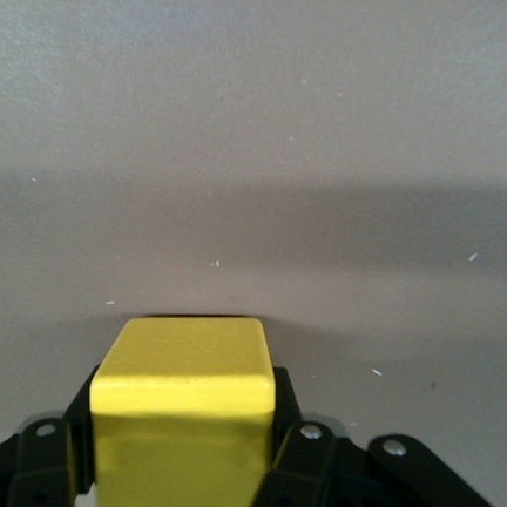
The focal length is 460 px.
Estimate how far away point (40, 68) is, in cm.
15.6
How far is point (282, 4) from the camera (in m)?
0.147
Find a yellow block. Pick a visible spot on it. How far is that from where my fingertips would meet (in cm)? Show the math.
Where the fingertips would meet: at (193, 392), depth ≈ 16.4 cm
Yellow block: at (182, 389), depth ≈ 12.3 cm
Forward = object depth - fingertip depth = 12.3 - 16.4 = -4.1 cm
Right of the fingertips ≈ 0.0 cm
Down from the fingertips ≈ -1.6 cm
Distance = √(forward² + right² + down²) = √((-4.1)² + 0.0² + (-1.6)²) = 4.4 cm
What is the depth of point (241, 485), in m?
0.125
